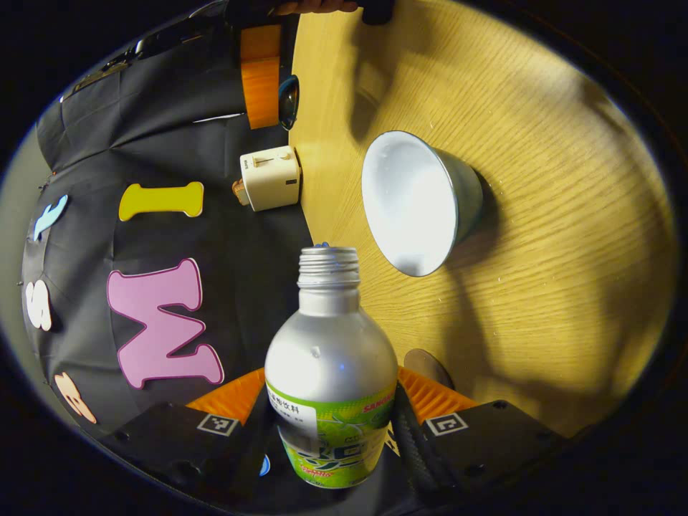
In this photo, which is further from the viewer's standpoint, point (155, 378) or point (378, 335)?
point (155, 378)

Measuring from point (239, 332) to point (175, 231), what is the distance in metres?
0.368

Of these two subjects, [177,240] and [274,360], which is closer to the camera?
[274,360]

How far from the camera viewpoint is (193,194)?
54.0 cm

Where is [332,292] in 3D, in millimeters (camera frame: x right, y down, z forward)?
(-4, 15, 86)

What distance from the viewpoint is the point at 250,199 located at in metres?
0.597

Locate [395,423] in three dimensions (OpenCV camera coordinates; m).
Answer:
(0.025, 0.083, 0.075)

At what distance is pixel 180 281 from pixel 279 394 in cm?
54.9

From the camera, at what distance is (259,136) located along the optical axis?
59.0 centimetres

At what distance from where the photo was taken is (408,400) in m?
0.082

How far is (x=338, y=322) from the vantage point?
0.084m

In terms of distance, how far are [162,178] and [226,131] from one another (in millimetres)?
260

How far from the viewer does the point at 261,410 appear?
75 mm

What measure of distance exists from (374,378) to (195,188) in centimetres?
70.7

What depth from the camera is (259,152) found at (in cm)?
55.6

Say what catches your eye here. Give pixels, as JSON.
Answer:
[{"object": "water bottle", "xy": [331, 373]}, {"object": "table", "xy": [555, 215]}]

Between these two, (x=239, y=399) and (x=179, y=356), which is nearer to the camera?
(x=239, y=399)

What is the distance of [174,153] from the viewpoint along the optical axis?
0.496 meters
